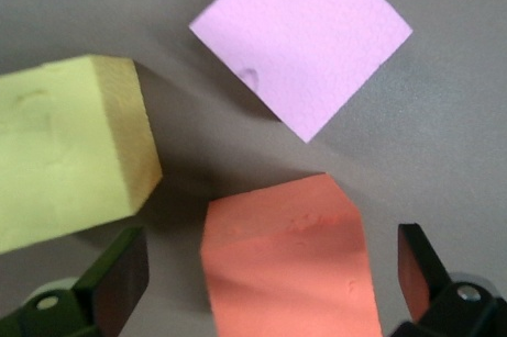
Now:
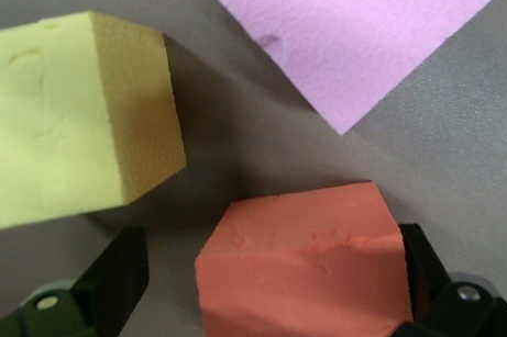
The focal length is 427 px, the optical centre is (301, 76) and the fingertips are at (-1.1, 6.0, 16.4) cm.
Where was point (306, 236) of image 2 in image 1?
[285, 221]
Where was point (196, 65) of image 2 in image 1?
[164, 86]
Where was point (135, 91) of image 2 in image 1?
[124, 117]
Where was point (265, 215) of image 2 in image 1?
[244, 209]
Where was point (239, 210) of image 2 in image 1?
[219, 207]
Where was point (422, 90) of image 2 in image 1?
[358, 97]
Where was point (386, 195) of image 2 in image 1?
[339, 184]
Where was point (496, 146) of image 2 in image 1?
[416, 137]
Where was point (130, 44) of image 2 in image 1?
[116, 76]
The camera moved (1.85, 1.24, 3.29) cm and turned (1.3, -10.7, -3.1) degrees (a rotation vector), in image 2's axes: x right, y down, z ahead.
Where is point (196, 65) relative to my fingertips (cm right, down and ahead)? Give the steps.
In image 1: (164, 86)
Lens distortion: small
With the camera's turn undone = (164, 86) rotated by (-1.3, 10.7, 3.1) degrees = (247, 90)
Parallax in x = 247 - 196 = 51 px
Pixels from centre = 247 - 301 = -54 px
Depth = (focal length * move right - pixels from centre * move ahead) / parallax = (427 * 1.85 - (-54) * 3.29) / 51 = (789.95 - (-177.66)) / 51 = 967.61 / 51 = 19.0 cm
Right of the camera = (x - centre x) * depth / focal length = (196 - 301) * 19.0 / 427 = -4.7 cm
Down from the camera = (y - centre y) * depth / focal length = (65 - 76) * 19.0 / 427 = -0.5 cm
From the fingertips = (right, down, depth) - fingertips = (-4.7, -0.5, 19.0) - (-1.1, 6.0, 16.4) = (-3.6, -6.5, 2.6) cm
Between the fingers? no
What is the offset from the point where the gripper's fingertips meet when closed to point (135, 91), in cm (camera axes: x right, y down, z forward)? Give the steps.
In image 1: (124, 117)
Lens distortion: small
With the camera's turn undone = (124, 117) rotated by (-1.3, 10.7, 3.1) degrees = (209, 117)
Parallax in x = 209 - 135 = 74 px
Pixels from centre = 209 - 301 = -92 px
Depth = (focal length * move right - pixels from centre * move ahead) / parallax = (427 * 1.85 - (-92) * 3.29) / 74 = (789.95 - (-302.68)) / 74 = 1092.63 / 74 = 14.8 cm
Right of the camera = (x - centre x) * depth / focal length = (135 - 301) * 14.8 / 427 = -5.8 cm
Down from the camera = (y - centre y) * depth / focal length = (91 - 76) * 14.8 / 427 = 0.5 cm
From the fingertips = (right, down, depth) - fingertips = (-5.8, 0.5, 14.8) - (-1.1, 6.0, 16.4) = (-4.7, -5.5, -1.6) cm
Between the fingers? no
